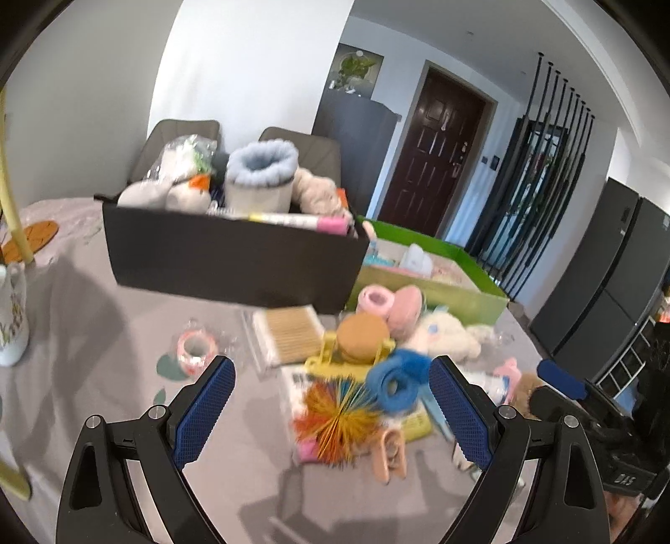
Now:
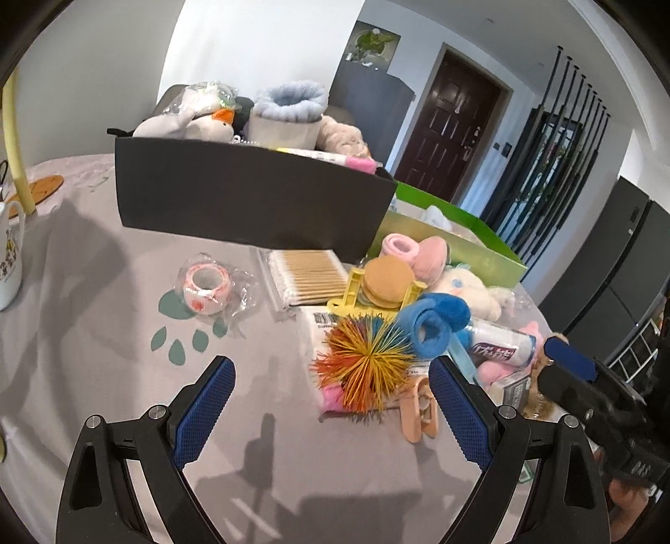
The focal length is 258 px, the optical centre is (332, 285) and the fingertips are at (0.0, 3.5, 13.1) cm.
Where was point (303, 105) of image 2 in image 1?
[273, 169]
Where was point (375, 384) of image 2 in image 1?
[344, 439]
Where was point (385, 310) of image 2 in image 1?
[360, 365]
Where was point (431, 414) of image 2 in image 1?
[399, 460]
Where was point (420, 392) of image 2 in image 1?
[387, 443]
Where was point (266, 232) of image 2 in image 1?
[249, 291]
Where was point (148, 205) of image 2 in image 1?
[138, 267]
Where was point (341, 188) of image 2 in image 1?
[314, 251]
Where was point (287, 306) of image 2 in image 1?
[268, 367]
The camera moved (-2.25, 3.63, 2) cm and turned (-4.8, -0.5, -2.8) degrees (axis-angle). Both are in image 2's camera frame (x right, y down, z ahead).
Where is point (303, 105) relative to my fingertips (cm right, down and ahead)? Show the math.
In image 1: (273, 169)
Lens distortion: too large to triangulate
Estimated depth ~ 20.3 cm
Right of the camera ~ -2.8 cm
Down from the camera ~ -17.3 cm
From the fingertips = (right, down, depth) - fingertips = (-2.8, -17.3, 20.3) - (0.0, 3.5, 13.1) = (-2.8, -20.8, 7.2) cm
Would the fingertips close on that exact spot? no
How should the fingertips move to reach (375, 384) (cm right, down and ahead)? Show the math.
In image 1: (344, 439)
Lens distortion: large, but it mostly cancels out here
Without the rotation = (344, 439) rotated by (4.8, 0.5, 2.8) degrees = (339, 411)
Parallax in x = 339 - 375 = -36 px
Pixels from centre = 339 - 332 = 7 px
Depth = (focal length * move right - pixels from centre * move ahead) / parallax = (258 * (-2.25) - 7 * 2) / (-36) = (-580.5 - 14) / (-36) = -594.5 / (-36) = 16.5 cm
Right of the camera ~ 2.9 cm
Down from the camera ~ 6.8 cm
From the fingertips = (right, down, depth) - fingertips = (2.9, 6.8, 16.5) - (0.0, 3.5, 13.1) = (2.9, 3.3, 3.4) cm
Would the fingertips close on that exact spot? no
